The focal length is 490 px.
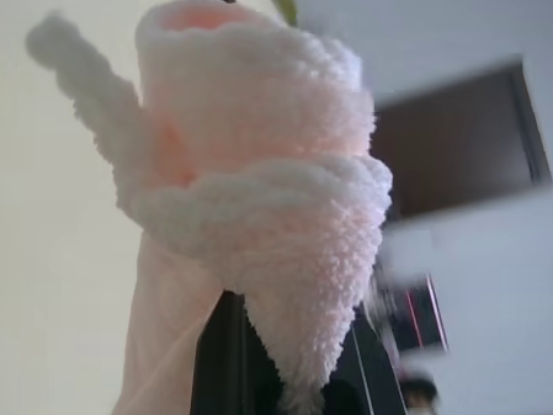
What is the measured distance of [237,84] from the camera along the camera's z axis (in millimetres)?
98

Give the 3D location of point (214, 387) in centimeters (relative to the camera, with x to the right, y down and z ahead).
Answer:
(-1.0, 3.1, 8.0)

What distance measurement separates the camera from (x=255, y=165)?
3.75 inches

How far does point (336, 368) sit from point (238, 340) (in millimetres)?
18

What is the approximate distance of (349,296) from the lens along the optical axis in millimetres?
90

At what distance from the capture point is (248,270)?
0.296 feet

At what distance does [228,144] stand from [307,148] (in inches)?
0.62

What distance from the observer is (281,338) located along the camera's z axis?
0.087 m

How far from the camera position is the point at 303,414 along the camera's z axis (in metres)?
0.084

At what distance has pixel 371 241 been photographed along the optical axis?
9.4 cm

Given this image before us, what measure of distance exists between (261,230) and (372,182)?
24mm

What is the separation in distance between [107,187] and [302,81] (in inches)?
13.66

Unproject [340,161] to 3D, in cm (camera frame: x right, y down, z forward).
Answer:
(1.2, -0.9, 9.6)

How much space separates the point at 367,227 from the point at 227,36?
0.155ft

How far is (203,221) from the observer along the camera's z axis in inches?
3.63

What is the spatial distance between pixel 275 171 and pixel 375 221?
0.84 inches

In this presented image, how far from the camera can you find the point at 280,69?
9.7 centimetres

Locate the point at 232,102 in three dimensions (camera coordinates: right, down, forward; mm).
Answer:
(-9, -21, 98)
